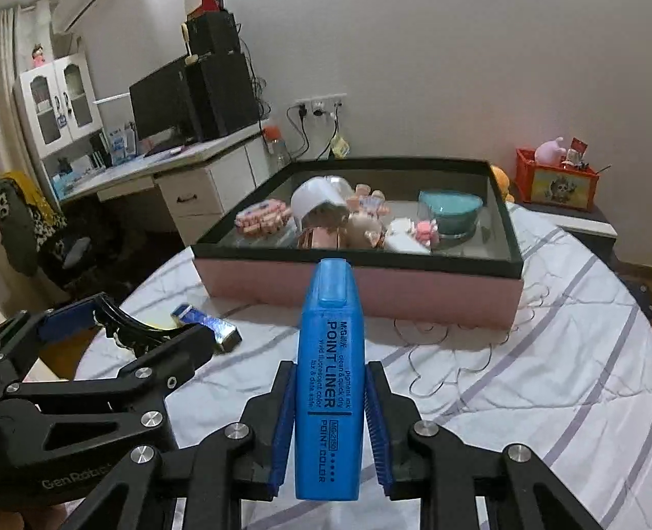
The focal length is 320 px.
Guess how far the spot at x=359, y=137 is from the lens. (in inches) 52.5 inches.
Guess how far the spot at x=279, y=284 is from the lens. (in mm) 260 millimeters.
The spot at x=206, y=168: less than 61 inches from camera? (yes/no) Yes.
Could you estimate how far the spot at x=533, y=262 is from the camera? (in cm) 25.8 centimeters.
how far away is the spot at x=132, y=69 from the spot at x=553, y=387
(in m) 2.310 meters.
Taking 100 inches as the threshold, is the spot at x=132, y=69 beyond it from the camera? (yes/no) No.
